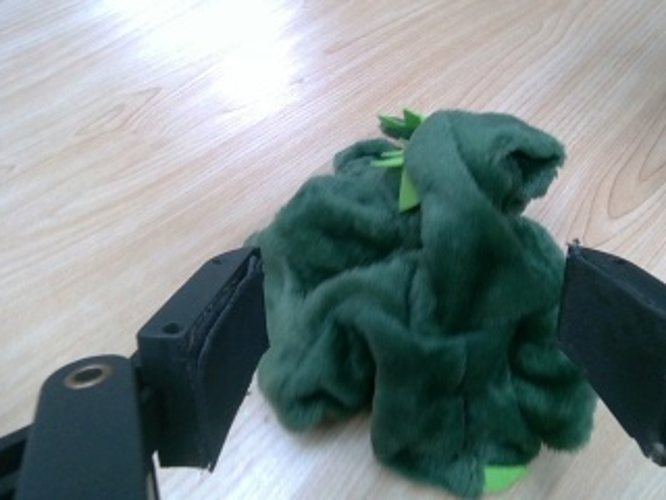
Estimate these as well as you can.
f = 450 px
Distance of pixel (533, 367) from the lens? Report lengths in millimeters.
roughly 163 mm
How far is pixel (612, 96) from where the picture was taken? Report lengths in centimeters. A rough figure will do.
roughly 30 cm
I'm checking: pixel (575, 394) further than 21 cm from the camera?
no
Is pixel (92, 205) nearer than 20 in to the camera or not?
yes
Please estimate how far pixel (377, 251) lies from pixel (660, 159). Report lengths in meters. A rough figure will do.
roughly 0.21 m
